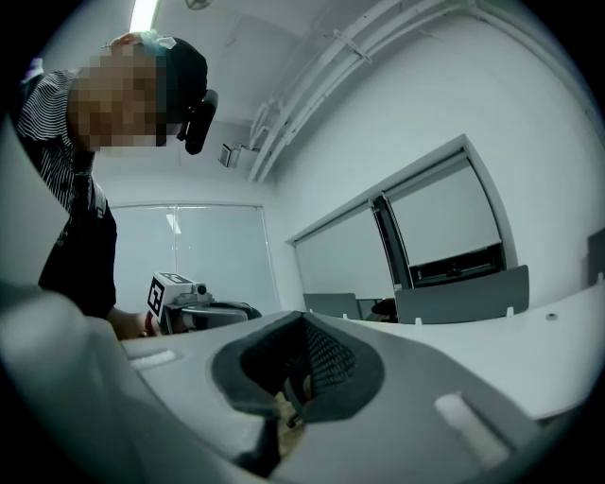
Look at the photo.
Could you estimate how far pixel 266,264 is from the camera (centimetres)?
190.4 centimetres
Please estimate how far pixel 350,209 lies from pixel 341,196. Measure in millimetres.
172 millimetres
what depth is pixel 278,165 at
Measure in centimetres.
226.9 centimetres
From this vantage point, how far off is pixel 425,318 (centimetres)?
65.5 centimetres
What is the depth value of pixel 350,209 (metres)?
1.357 metres
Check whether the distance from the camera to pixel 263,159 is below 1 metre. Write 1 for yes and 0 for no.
0
